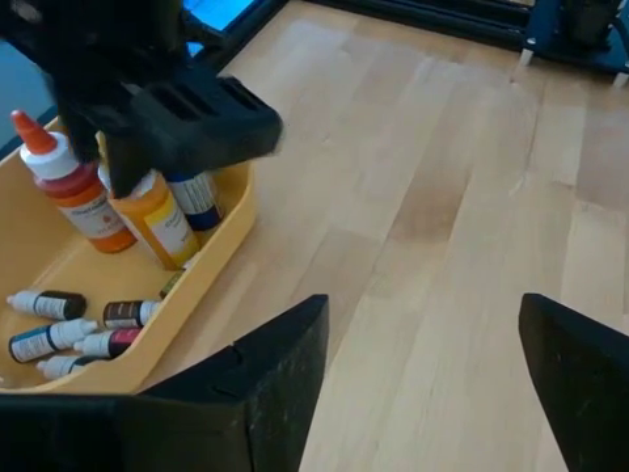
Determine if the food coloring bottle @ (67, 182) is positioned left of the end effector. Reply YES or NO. YES
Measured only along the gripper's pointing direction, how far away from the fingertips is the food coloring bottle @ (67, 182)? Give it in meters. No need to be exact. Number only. 0.16
